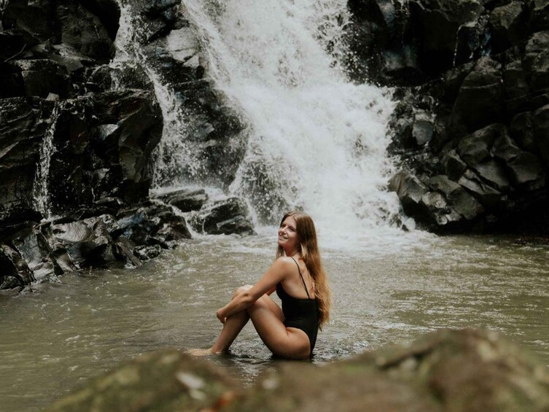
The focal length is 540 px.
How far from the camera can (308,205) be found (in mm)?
18594

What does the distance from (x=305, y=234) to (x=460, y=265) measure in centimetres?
752

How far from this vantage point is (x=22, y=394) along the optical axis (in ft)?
16.1

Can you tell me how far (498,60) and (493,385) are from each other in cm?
1823

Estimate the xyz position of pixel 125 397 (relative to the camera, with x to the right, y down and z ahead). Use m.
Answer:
(-0.48, 0.61, 1.72)

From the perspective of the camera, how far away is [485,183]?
17.2m

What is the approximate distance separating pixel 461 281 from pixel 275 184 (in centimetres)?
905

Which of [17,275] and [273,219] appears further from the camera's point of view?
[273,219]

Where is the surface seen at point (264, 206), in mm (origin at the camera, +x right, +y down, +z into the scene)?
(-340, 25, 17937)

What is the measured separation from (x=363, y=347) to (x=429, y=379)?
5024 millimetres

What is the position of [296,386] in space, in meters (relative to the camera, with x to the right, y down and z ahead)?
(0.06, 0.52, 1.54)

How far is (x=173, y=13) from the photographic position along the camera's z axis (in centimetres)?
2122

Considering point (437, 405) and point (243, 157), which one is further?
point (243, 157)

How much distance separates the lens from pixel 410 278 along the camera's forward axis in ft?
35.6

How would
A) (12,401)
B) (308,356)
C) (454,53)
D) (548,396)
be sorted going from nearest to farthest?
1. (548,396)
2. (12,401)
3. (308,356)
4. (454,53)

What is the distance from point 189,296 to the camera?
9.49 meters

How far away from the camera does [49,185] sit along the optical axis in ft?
44.2

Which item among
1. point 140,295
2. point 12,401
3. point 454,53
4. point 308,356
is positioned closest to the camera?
point 12,401

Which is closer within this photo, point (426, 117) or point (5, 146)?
point (5, 146)

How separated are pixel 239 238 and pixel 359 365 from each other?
1411cm

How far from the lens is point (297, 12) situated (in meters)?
25.6

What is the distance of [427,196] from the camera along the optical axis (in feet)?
58.1

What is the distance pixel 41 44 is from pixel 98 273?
25.9ft
